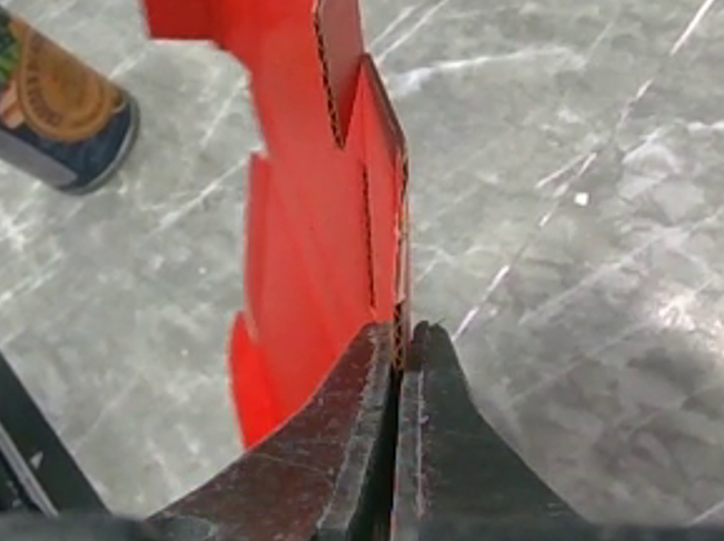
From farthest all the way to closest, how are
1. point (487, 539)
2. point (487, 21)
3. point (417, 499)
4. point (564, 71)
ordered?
point (487, 21), point (564, 71), point (417, 499), point (487, 539)

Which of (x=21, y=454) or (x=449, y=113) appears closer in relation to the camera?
(x=449, y=113)

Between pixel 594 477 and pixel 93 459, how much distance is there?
26.8cm

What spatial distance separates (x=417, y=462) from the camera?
92 mm

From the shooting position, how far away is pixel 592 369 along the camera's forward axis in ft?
1.27

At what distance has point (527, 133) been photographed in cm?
44.6

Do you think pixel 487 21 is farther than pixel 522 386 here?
Yes

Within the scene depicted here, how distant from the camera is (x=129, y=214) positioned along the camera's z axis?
57.3cm

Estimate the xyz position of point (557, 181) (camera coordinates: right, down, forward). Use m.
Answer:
(0.086, -0.039, 0.428)

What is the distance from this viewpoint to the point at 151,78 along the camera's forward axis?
610mm

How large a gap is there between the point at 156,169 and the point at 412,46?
6.69 inches

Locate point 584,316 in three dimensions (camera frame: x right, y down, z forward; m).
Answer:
(0.091, 0.019, 0.399)

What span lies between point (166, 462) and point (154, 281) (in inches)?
4.03

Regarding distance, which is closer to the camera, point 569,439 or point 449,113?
point 569,439

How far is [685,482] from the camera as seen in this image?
35.4 centimetres

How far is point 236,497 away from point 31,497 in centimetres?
48.6

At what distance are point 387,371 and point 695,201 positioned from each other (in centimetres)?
30.2

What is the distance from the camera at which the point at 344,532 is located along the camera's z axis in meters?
0.07

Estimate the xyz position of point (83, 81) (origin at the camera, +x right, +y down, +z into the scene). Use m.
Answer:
(-0.157, -0.107, 0.566)

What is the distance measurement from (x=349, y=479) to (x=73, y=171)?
1.720 ft

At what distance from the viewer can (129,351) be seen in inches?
20.98

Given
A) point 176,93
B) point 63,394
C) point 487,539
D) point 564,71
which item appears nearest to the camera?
point 487,539

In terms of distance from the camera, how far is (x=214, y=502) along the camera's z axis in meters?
0.08
